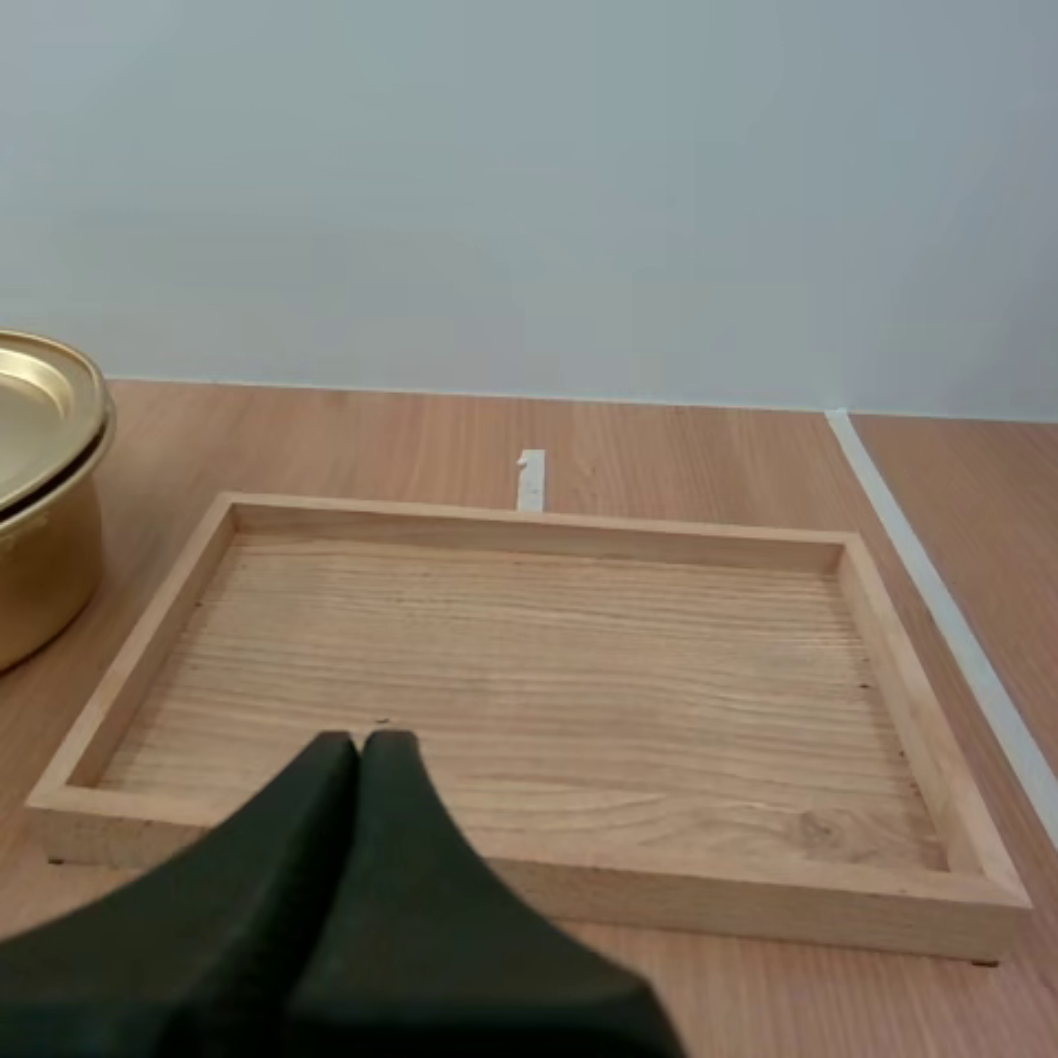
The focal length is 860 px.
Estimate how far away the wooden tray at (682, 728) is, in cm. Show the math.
True size ≈ 25.9 cm
Edges: (114, 664), (960, 752)
Size in pixels = √((960 − 114)² + (752 − 664)²) = 851 px
Distance = focal length × true size ÷ size in pixels = 860 × 25.9 ÷ 851 = 26.2 cm
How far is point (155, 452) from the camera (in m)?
0.43
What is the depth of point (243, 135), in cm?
41.3
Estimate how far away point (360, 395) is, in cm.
48.4
